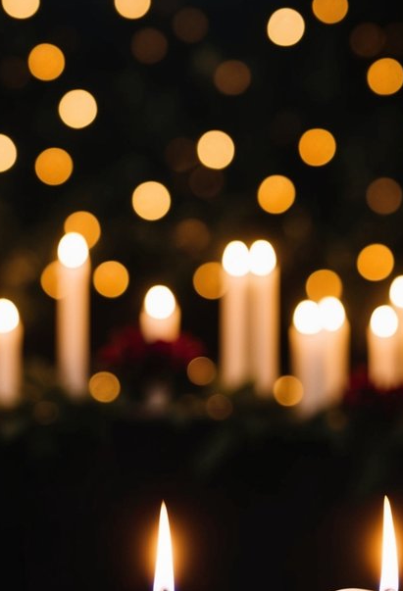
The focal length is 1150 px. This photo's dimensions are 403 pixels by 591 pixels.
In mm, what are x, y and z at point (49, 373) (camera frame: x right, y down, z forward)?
(-379, 195, 2841)

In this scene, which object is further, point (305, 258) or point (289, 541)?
point (305, 258)

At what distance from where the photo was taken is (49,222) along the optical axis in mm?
4114

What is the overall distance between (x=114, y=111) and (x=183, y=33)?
0.39 meters

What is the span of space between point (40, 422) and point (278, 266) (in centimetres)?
167

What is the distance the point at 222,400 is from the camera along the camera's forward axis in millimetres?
2717

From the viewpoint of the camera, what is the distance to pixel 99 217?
4125mm

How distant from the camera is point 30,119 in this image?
13.9ft

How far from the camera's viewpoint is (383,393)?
268cm

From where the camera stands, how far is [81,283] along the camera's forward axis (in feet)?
9.84

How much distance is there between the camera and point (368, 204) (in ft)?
13.7

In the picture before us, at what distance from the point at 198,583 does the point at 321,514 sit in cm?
34

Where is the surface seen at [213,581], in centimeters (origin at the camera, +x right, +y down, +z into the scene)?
(3, 70, 275)

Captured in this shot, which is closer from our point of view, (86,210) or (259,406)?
(259,406)

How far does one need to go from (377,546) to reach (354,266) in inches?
58.0

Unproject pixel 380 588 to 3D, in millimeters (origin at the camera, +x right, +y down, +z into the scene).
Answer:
(81, 132, 513)

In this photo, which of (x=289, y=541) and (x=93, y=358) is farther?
(x=93, y=358)

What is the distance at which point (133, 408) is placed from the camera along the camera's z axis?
8.93 feet

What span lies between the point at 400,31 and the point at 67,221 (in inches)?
55.5

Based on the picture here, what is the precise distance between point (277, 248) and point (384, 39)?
883 mm

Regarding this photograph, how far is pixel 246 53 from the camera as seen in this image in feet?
14.2
